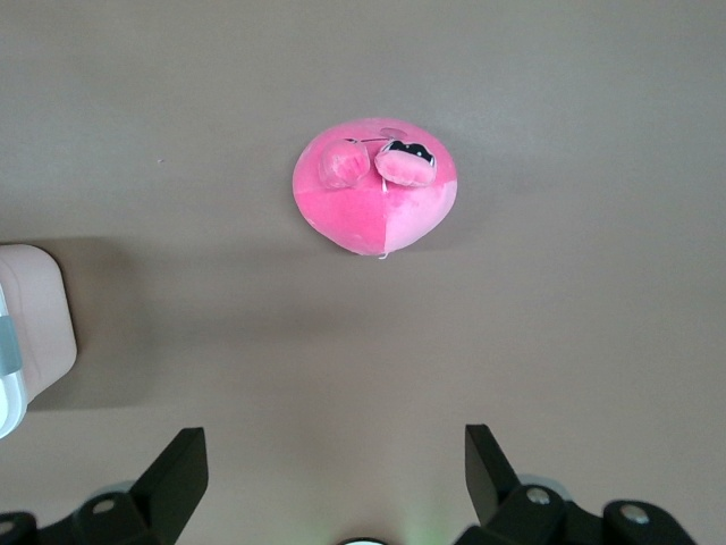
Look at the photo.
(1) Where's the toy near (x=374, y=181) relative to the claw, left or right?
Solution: right
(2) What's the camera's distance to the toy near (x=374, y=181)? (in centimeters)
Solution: 42.4 cm
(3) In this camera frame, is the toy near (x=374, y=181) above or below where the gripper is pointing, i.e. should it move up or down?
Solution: up
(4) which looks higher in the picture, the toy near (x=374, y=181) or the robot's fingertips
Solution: the toy near (x=374, y=181)
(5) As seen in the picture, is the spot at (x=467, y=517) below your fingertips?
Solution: yes
